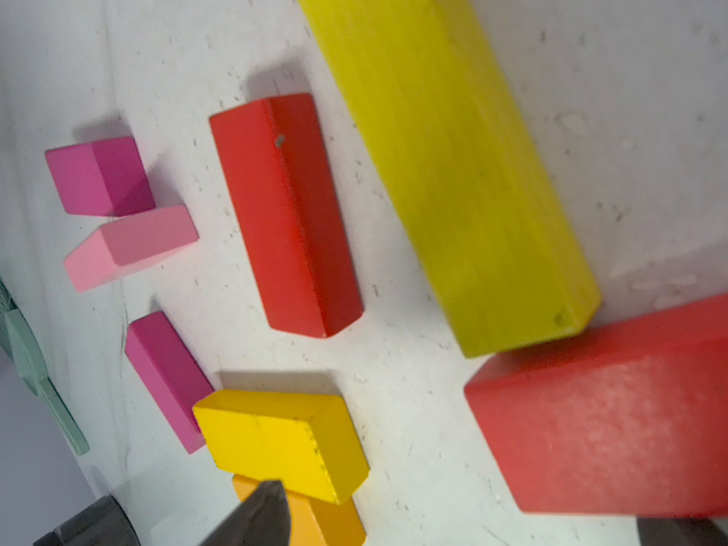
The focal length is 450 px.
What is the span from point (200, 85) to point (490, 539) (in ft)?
0.526

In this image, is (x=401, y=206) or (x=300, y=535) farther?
(x=300, y=535)

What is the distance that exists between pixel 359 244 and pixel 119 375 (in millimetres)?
280

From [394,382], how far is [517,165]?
0.082 meters

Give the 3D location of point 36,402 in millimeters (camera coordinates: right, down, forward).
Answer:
(-382, 144, 646)

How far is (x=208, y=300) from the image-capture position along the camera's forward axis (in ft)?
0.683

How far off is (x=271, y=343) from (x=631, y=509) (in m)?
0.136

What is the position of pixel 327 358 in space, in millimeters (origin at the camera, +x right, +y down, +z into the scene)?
(-11, 27, 159)

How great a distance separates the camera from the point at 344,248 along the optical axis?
5.09 inches

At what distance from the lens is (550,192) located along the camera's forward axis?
0.258 ft

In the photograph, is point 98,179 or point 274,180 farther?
point 98,179

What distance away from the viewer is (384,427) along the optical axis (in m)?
0.149

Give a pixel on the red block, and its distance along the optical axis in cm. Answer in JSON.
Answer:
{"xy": [657, 410], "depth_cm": 6.6}

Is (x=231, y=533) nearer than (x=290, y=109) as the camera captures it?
Yes

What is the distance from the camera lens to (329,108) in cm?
11.8

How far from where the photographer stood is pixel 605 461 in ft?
0.248

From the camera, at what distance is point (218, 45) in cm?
14.4

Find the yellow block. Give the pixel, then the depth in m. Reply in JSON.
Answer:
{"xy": [439, 121], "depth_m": 0.078}

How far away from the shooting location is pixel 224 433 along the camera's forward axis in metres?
0.203
